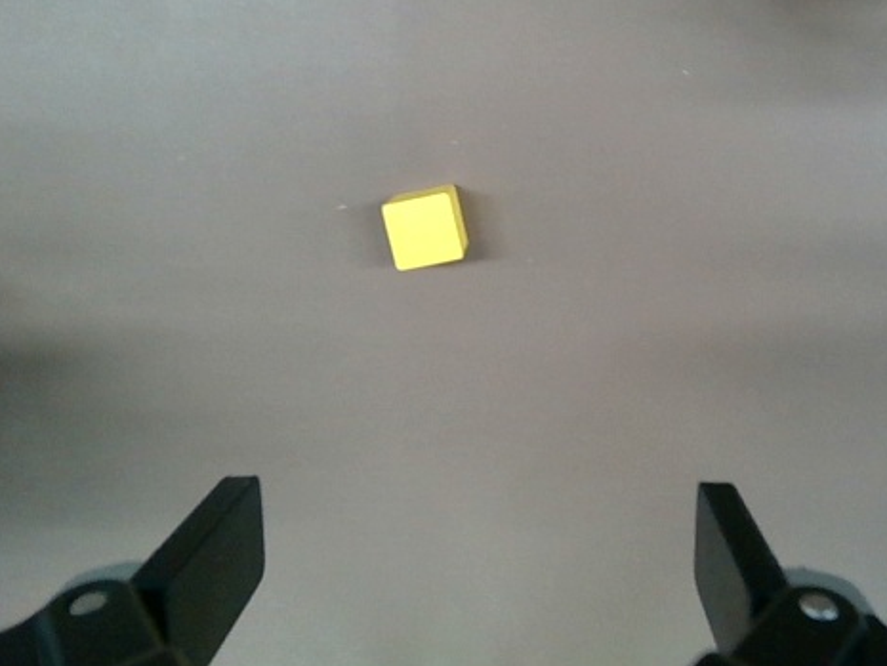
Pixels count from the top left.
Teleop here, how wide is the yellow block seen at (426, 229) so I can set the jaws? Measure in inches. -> My estimate is 2.2 inches.
